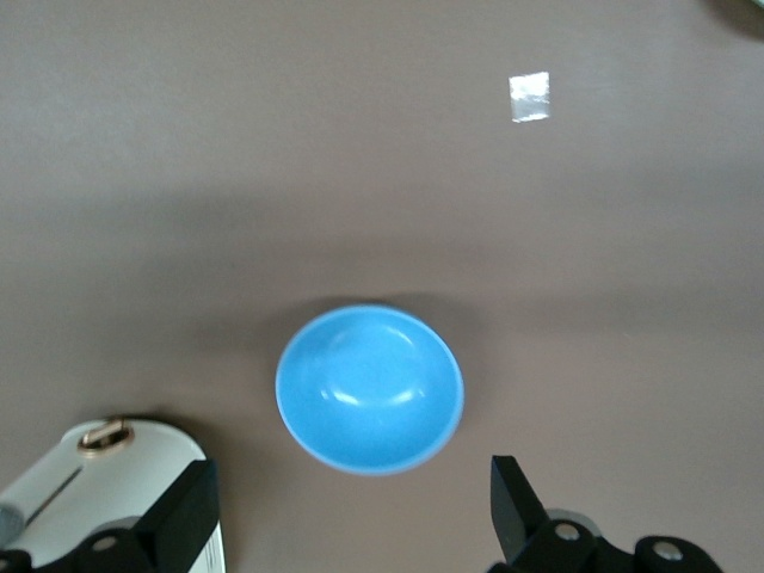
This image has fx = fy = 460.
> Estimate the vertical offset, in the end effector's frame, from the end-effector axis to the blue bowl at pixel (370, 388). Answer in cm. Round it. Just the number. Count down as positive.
4
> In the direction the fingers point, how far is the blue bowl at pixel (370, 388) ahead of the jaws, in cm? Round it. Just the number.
22
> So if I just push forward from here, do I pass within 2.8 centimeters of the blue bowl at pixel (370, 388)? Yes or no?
No
